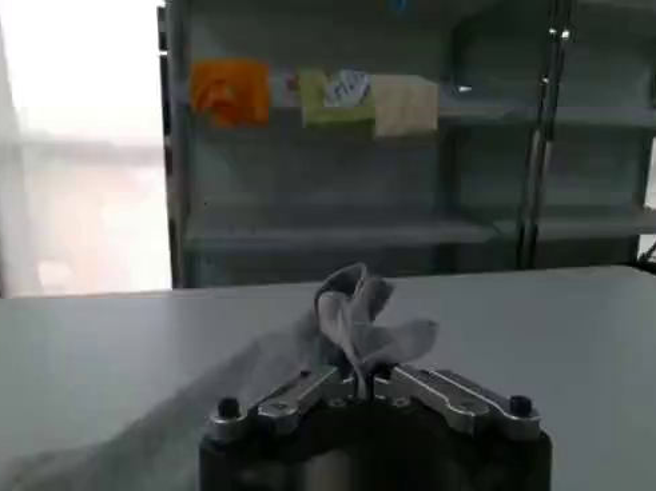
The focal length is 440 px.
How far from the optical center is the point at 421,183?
163.3 centimetres

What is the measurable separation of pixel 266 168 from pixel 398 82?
21.09 inches

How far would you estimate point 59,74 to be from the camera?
1.47m

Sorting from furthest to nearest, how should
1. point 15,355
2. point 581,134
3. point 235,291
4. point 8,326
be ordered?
point 581,134 > point 235,291 > point 8,326 > point 15,355

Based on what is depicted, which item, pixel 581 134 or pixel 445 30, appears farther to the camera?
pixel 581 134

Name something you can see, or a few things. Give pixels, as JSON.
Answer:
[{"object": "shirt", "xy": [360, 320]}]

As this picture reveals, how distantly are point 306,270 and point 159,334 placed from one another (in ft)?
3.64

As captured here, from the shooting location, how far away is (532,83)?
126.3 cm

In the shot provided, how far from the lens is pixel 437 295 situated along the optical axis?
0.61 m

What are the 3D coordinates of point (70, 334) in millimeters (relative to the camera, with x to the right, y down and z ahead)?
(-273, 94, 466)

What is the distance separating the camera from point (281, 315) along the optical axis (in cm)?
52.9

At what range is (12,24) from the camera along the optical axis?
141.6cm

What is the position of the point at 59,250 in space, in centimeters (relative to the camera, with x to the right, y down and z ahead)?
(-97.4, 1.7, 160.3)

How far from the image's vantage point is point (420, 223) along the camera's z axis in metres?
1.35

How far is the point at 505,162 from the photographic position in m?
1.61

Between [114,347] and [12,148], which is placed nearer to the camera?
[114,347]

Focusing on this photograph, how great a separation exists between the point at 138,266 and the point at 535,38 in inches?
60.13

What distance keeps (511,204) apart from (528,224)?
34.8cm
